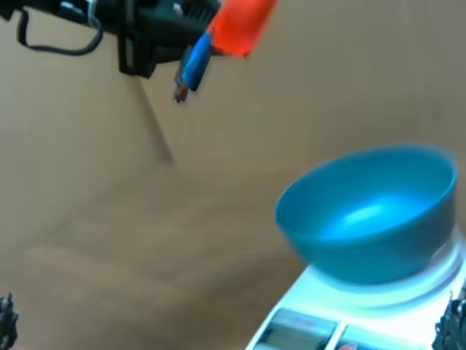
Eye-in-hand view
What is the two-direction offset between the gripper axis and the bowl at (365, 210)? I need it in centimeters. Right 14.4 centimeters, then down 17.3 centimeters.
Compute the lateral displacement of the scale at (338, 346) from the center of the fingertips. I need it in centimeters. Right 8.7 centimeters.
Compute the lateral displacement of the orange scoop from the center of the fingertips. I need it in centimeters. Right 0.6 centimeters.
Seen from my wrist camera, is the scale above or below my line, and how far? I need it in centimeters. Down 21.1 centimeters.
